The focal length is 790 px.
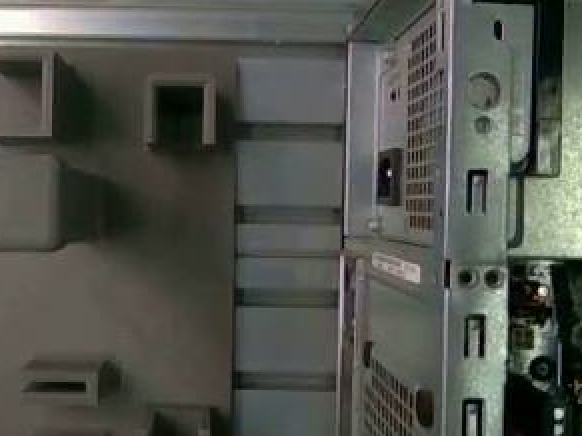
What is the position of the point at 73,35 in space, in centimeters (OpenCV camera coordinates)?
(-10.6, -8.9, 37.3)

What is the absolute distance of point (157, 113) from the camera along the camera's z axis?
1.100 feet

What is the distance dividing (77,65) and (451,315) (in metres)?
0.234

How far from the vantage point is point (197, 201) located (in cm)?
37.4

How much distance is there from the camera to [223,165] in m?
0.375

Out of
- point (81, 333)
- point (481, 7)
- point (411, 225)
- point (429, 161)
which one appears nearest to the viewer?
point (481, 7)

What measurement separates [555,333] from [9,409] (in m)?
0.256

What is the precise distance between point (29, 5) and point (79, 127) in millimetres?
66

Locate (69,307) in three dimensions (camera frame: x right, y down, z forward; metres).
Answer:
(-0.105, 0.042, 0.368)

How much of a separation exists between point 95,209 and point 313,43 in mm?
132

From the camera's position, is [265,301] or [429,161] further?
[265,301]

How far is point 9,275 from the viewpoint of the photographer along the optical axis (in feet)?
1.196

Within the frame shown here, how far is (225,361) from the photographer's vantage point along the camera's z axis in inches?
14.78

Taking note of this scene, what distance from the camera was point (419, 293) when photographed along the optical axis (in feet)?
0.778

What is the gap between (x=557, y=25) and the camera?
0.218 metres

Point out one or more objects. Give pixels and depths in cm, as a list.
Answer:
- holder plate (5, 275): 36.4 cm

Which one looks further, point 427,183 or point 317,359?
point 317,359

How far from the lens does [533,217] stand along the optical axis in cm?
23.0
